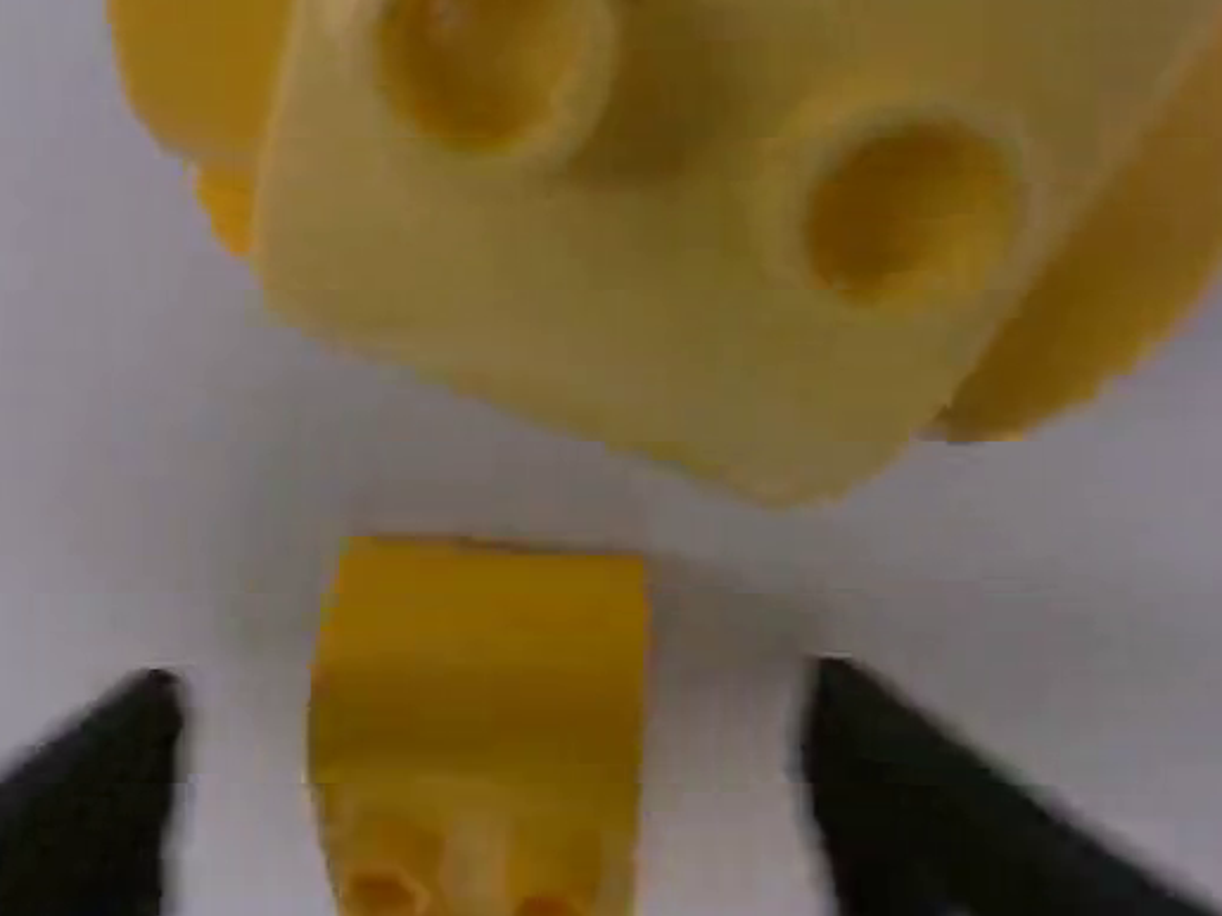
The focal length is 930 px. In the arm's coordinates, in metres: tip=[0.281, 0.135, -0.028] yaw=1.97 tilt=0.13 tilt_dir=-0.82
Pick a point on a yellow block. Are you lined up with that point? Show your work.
Yellow block: pixel (478, 675)
Spot straight below the gripper: (500, 717)
Error right in the image ≈ -0.001 m
Error up in the image ≈ 0.012 m
Image right, in the arm's axes = (cos(yaw), sin(yaw)) = (cos(1.97), sin(1.97)) = (-0.389, 0.921)
Image up, in the arm's axes = (-sin(yaw), cos(yaw)) = (-0.921, -0.389)
Move = error right × image right + error up × image up = -0.001 × (-0.389, 0.921) + 0.012 × (-0.921, -0.389) = (-0.011, -0.006) m
New position = tip + move = (0.281, 0.135) + (-0.011, -0.006) = (0.270, 0.129) m
Distance to move = √((-0.011)² + (-0.006)²) = 0.013 m
Lined up (within 0.02 m)? 0.013 < 0.02, so yes
